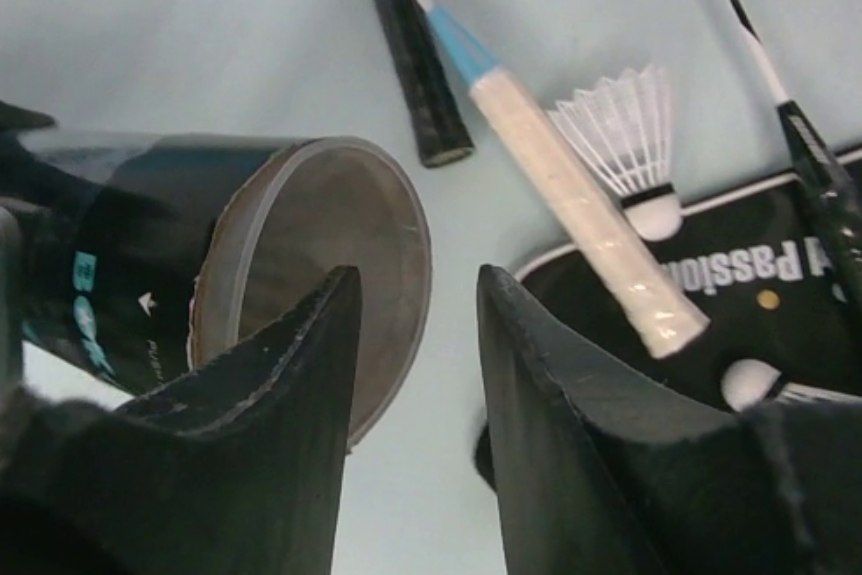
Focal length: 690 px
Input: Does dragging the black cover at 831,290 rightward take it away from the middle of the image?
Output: yes
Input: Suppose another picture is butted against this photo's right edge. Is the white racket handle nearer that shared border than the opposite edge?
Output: yes
